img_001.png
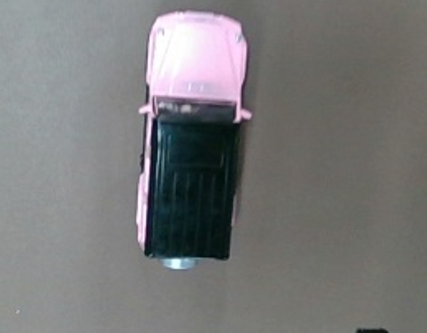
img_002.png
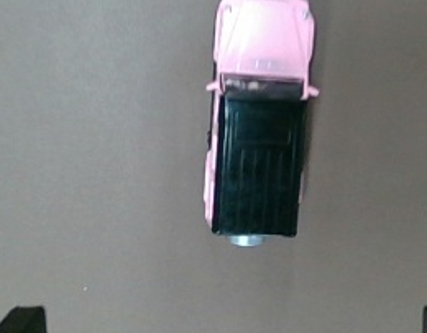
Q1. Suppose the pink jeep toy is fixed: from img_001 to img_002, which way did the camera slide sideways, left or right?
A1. left

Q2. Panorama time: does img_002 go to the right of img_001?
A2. no

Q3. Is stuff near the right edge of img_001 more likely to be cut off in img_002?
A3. yes

